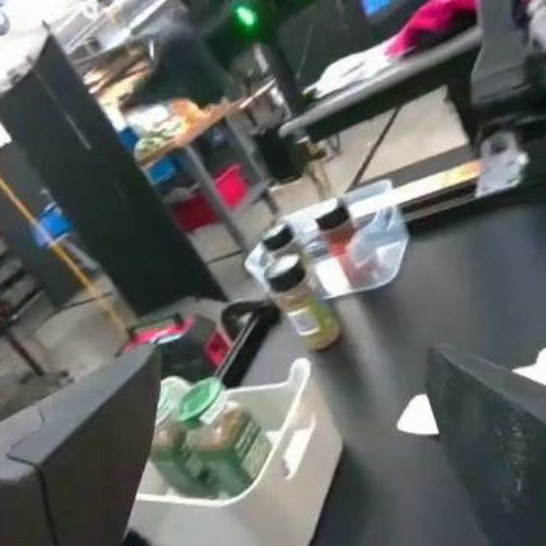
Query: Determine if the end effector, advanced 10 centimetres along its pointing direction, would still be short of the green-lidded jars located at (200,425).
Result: yes
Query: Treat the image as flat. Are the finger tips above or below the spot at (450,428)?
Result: above
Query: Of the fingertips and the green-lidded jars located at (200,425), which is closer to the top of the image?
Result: the fingertips
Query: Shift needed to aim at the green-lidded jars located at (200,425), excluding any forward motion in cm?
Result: left by 4.8 centimetres / down by 17.6 centimetres
